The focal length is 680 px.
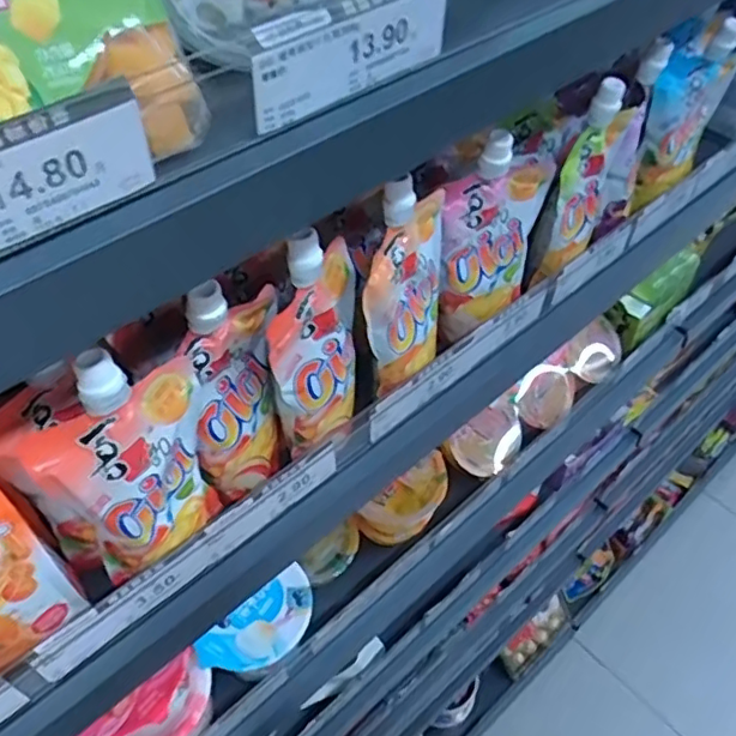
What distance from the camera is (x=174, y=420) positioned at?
0.342 meters

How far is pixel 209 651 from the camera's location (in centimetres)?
55.4

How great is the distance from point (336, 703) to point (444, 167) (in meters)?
0.627

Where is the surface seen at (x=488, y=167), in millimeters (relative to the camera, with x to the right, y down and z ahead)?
(74, -124, 419)

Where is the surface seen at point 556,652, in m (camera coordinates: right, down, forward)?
(0.448, 0.676, 1.617)

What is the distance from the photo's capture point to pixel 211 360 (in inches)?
14.24

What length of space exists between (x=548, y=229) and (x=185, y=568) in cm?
33.9

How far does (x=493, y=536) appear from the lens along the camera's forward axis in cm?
88.9

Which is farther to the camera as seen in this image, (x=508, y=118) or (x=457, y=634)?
(x=457, y=634)

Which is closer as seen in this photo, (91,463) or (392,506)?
(91,463)

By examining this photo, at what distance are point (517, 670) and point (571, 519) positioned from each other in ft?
1.689

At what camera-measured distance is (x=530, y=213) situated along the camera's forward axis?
1.515 feet

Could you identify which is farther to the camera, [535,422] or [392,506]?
[535,422]

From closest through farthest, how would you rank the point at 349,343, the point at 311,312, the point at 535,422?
the point at 311,312
the point at 349,343
the point at 535,422

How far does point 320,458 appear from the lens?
0.431 m

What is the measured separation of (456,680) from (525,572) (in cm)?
32.3

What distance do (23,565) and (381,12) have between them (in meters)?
0.297

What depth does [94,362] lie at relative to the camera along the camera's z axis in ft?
0.948

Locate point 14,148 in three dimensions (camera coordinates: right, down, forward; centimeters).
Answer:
(-10.3, -6.4, 19.9)

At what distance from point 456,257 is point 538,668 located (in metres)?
1.370

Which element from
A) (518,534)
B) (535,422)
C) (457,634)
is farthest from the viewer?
(457,634)

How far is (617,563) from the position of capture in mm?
1679

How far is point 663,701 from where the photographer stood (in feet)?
6.410
